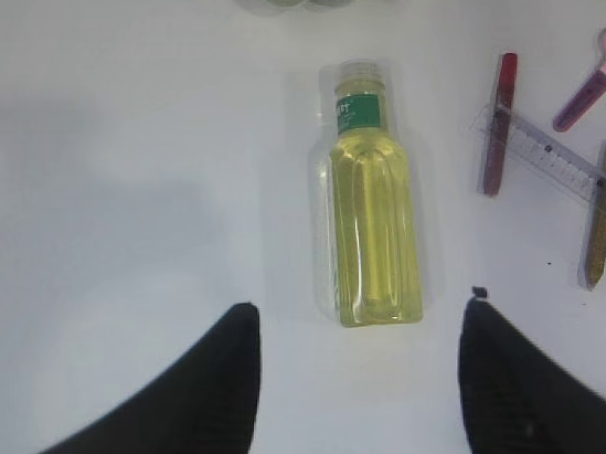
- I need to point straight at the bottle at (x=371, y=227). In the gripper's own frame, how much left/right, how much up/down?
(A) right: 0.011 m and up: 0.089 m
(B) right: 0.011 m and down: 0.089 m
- B
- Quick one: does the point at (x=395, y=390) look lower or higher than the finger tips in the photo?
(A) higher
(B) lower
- B
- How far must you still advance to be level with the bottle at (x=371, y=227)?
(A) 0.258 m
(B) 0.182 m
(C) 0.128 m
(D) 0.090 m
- A
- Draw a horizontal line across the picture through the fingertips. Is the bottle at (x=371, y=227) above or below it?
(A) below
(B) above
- B
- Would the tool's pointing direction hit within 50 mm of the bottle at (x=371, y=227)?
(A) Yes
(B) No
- B
